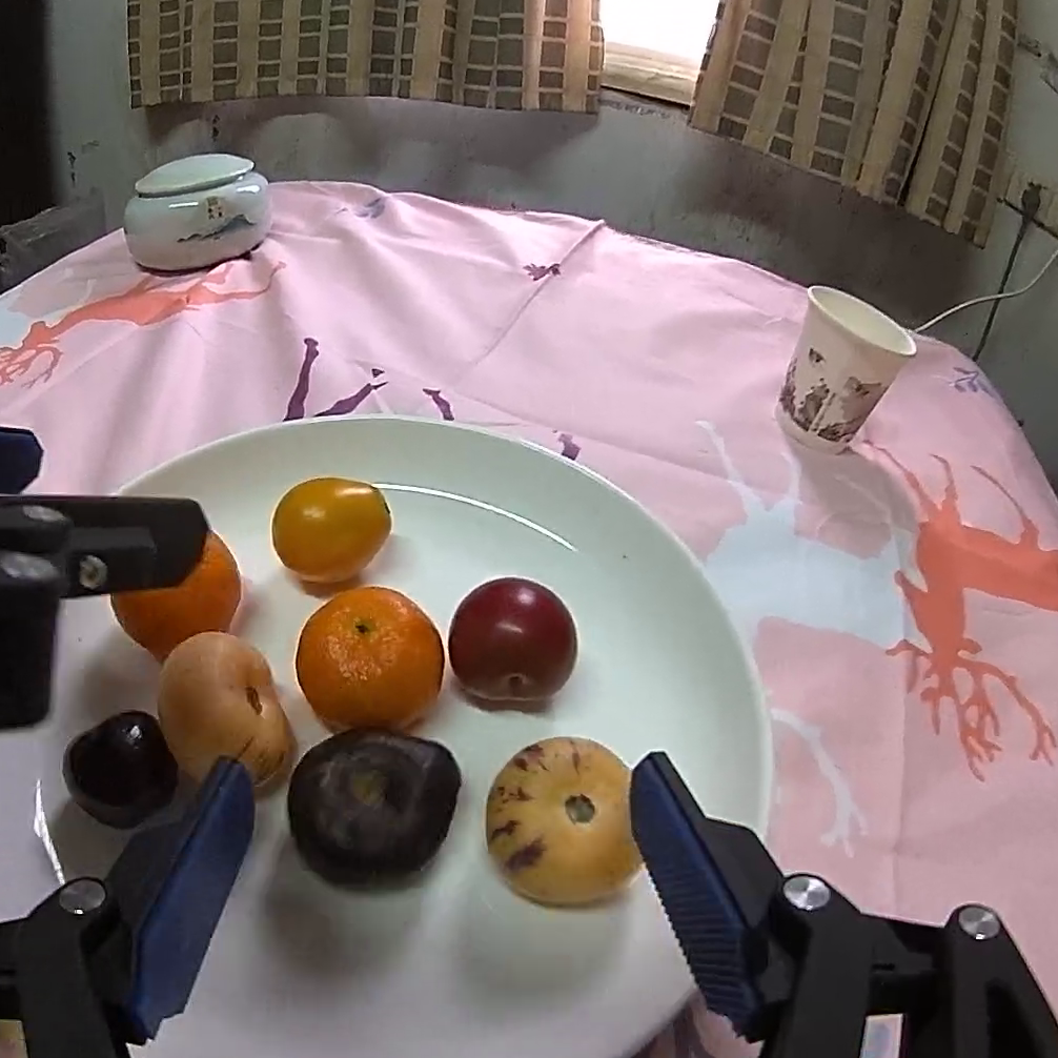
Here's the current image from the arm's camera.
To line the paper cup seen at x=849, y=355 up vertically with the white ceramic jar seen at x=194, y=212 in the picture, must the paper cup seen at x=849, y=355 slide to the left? Yes.
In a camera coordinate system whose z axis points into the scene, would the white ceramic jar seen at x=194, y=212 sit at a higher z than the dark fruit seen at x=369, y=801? Yes.
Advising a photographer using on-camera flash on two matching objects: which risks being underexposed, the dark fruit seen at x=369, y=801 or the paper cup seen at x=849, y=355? The paper cup.
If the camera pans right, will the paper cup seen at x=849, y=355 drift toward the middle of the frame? Yes.
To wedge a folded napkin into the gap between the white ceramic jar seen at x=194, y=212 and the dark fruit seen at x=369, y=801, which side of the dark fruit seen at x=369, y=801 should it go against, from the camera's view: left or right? Left.
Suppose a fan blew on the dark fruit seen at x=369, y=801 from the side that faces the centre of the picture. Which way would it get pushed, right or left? Left.
